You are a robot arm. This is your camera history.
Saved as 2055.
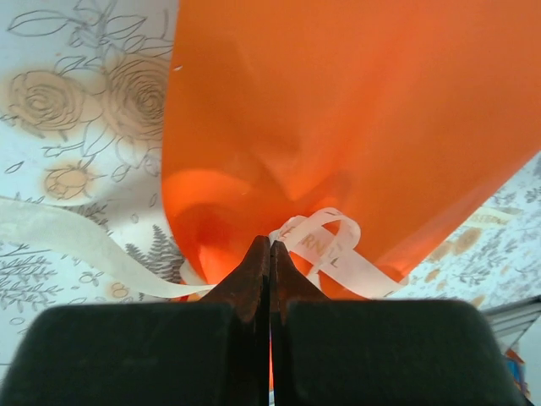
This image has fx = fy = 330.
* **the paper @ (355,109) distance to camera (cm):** 19.1
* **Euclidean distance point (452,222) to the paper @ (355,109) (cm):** 12.6
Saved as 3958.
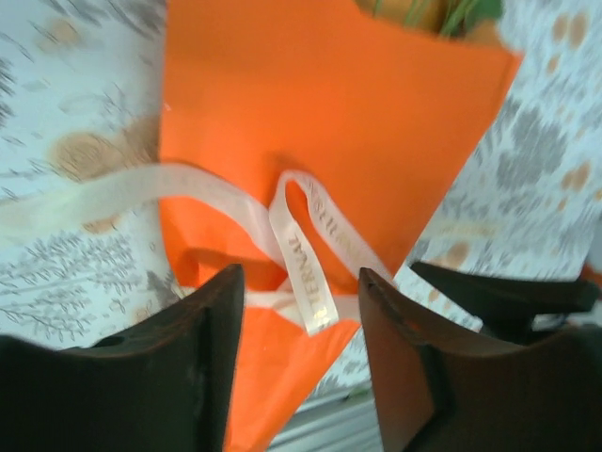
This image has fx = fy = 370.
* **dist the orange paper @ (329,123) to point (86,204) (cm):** 17.0
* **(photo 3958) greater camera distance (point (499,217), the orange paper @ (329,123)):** point (499,217)
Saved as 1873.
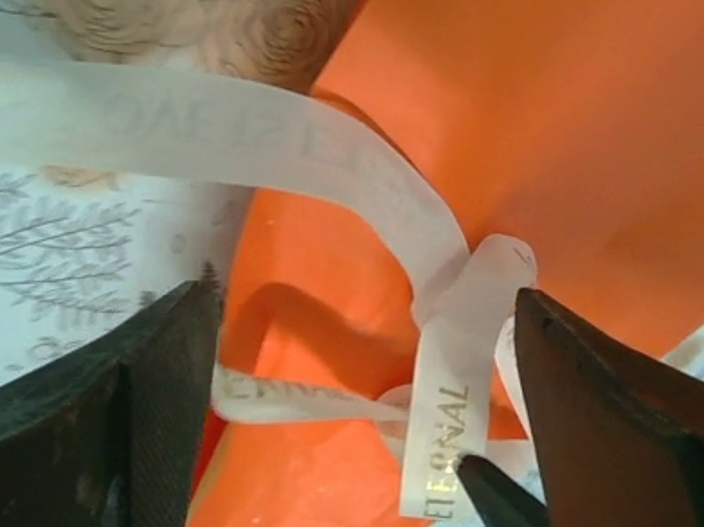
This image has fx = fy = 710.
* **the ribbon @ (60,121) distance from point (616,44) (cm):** 14.5
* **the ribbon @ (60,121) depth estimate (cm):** 16.0
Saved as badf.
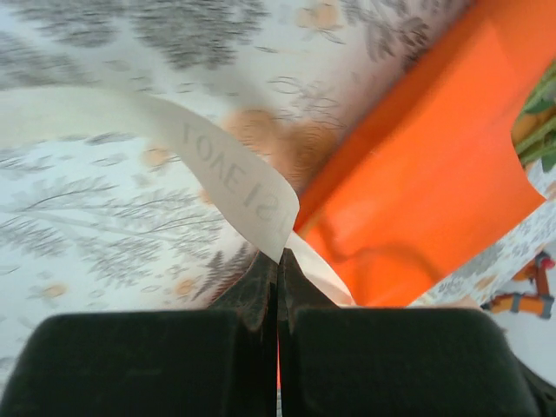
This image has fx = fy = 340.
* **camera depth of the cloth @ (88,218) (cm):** 17.1
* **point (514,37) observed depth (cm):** 18.1
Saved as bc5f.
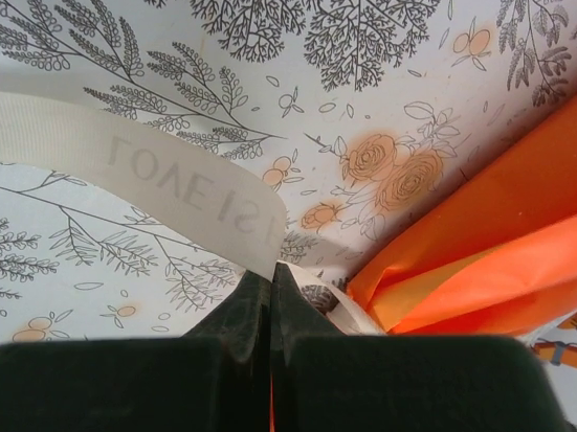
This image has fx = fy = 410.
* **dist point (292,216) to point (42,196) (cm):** 11.1
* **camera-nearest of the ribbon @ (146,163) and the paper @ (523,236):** ribbon
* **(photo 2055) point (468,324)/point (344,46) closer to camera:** point (468,324)
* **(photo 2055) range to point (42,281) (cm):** 18.6
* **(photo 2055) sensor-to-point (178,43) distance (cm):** 15.0
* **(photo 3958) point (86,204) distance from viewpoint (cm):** 23.0
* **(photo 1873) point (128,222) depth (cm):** 18.7
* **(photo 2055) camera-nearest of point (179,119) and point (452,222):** point (179,119)
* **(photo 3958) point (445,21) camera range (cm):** 31.4
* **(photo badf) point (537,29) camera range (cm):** 18.3
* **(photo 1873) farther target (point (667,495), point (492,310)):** point (492,310)
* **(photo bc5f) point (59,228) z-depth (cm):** 14.8
